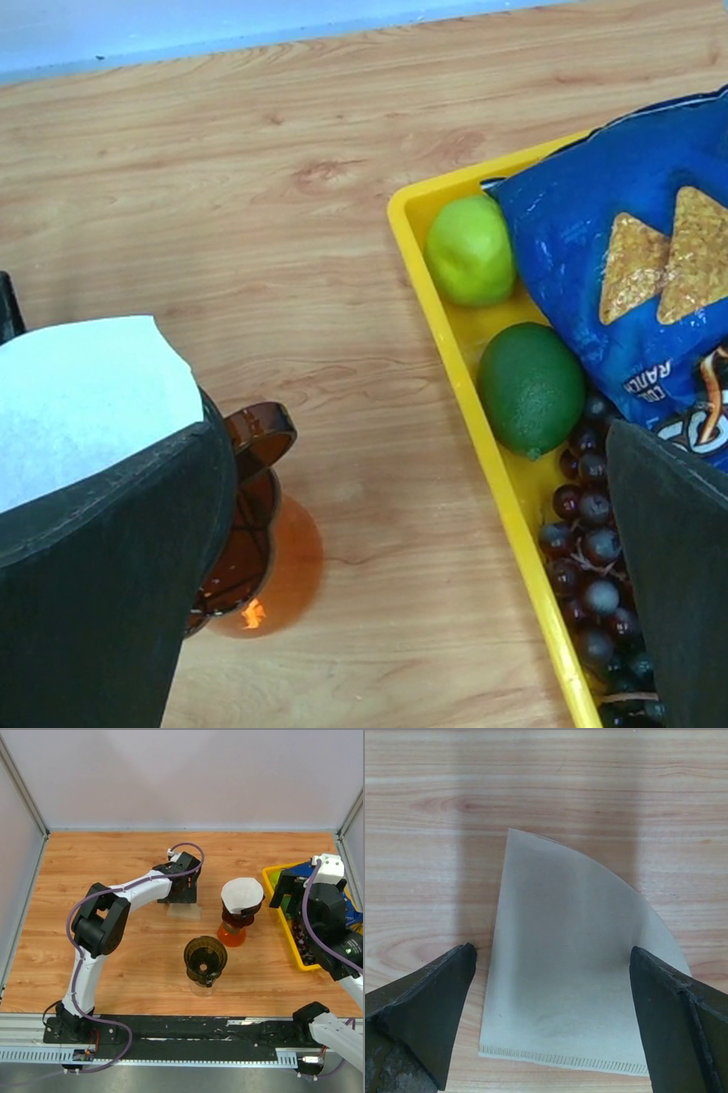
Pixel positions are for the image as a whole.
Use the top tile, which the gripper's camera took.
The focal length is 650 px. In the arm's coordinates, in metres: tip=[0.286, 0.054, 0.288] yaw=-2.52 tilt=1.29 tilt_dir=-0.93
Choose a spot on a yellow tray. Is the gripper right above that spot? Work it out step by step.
Yellow tray: pixel (409, 228)
Where the gripper would land: (444, 570)
Error right in the picture ≈ -0.016 m
Error up in the picture ≈ 0.207 m
Picture right, in the arm's axes = (cos(yaw), sin(yaw)) = (cos(-2.52), sin(-2.52)) = (-0.813, -0.582)
Picture up, in the arm's axes = (-sin(yaw), cos(yaw)) = (0.582, -0.813)
Move = error right * picture right + error up * picture up = -0.016 * (-0.813, -0.582) + 0.207 * (0.582, -0.813) = (0.133, -0.159) m
Goal = tip + move = (0.286, 0.054) + (0.133, -0.159) = (0.419, -0.105) m
Length of the move = sqrt(0.133^2 + (-0.159)^2) = 0.207 m
Lined up (within 0.02 m)? 0.207 >= 0.02, so no
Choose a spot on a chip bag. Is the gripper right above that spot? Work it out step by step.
Chip bag: pixel (719, 289)
Where the gripper would land: (444, 570)
Error right in the picture ≈ 0.149 m
Error up in the picture ≈ 0.123 m
Picture right, in the arm's axes = (cos(yaw), sin(yaw)) = (cos(-2.52), sin(-2.52)) = (-0.813, -0.582)
Picture up, in the arm's axes = (-sin(yaw), cos(yaw)) = (0.582, -0.813)
Move = error right * picture right + error up * picture up = 0.149 * (-0.813, -0.582) + 0.123 * (0.582, -0.813) = (-0.050, -0.187) m
Goal = tip + move = (0.286, 0.054) + (-0.050, -0.187) = (0.236, -0.133) m
Length of the move = sqrt((-0.050)^2 + (-0.187)^2) = 0.194 m
Lined up (within 0.02 m)? 0.194 >= 0.02, so no
